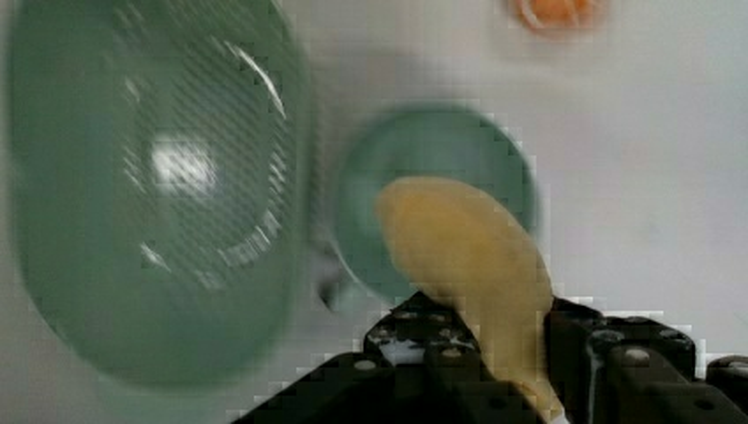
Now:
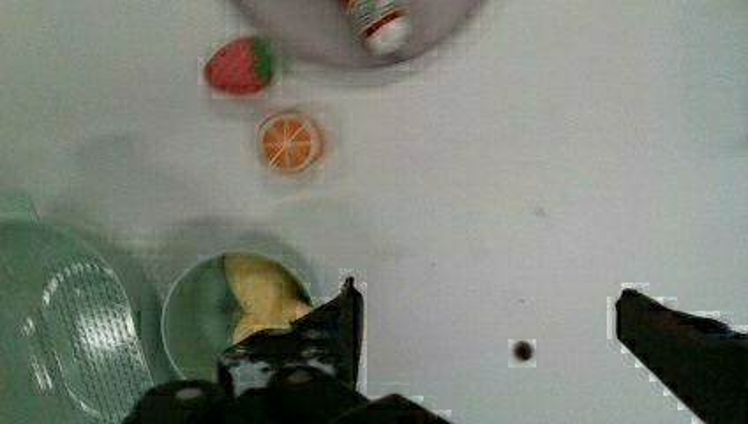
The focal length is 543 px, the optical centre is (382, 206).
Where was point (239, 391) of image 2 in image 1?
on the gripper
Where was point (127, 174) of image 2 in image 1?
out of view
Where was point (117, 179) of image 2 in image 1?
out of view
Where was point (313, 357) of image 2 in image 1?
on the gripper
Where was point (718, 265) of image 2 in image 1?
out of view
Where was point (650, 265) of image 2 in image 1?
out of view
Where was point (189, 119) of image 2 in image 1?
out of view
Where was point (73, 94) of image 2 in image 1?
out of view
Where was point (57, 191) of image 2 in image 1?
out of view
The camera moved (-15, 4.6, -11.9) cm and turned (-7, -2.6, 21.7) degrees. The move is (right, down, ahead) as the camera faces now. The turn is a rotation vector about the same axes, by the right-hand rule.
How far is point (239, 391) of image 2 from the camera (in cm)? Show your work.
Same point in image 1: it moves with the camera, so can't triangulate
Depth ≈ 10.5 cm
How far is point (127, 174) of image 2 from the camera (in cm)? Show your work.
Same point in image 1: out of view, so can't triangulate
Depth ≈ 48.8 cm
